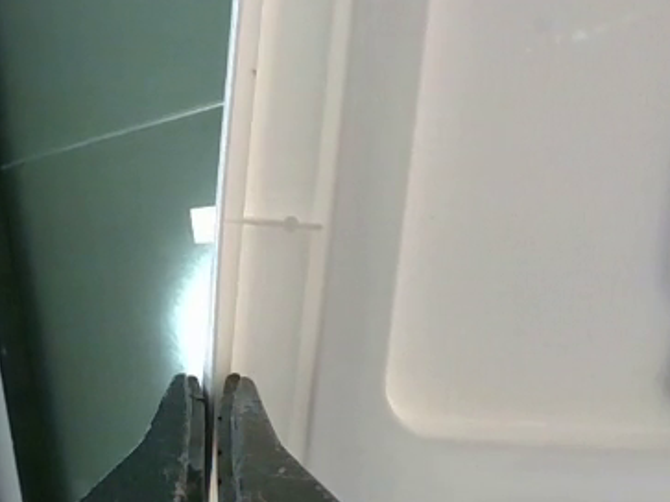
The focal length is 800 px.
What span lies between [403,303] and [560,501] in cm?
5.2

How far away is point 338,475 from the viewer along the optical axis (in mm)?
156

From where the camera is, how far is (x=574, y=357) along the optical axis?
168 mm

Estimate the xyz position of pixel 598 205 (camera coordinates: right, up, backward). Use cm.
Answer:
(5.2, 0.9, -17.0)

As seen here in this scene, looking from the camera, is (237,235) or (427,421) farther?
(427,421)

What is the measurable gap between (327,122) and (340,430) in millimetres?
59

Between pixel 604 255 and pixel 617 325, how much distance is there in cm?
1.5

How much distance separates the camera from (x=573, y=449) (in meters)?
0.17

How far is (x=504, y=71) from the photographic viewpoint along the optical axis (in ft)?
0.55

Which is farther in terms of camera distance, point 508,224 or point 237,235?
point 508,224

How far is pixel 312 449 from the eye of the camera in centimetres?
15.3

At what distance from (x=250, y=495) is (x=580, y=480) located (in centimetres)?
10.1

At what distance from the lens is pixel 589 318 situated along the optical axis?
16.9cm

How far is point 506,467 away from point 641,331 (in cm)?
3.9

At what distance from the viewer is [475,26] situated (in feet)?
0.55

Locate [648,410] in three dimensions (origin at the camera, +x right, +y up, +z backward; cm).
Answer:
(6.3, -3.3, -17.2)

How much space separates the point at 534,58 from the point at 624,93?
0.02 meters

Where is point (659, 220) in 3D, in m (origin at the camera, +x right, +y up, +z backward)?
(0.065, 0.006, -0.173)

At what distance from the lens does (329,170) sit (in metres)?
0.15

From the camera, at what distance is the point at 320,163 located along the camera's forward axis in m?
0.14
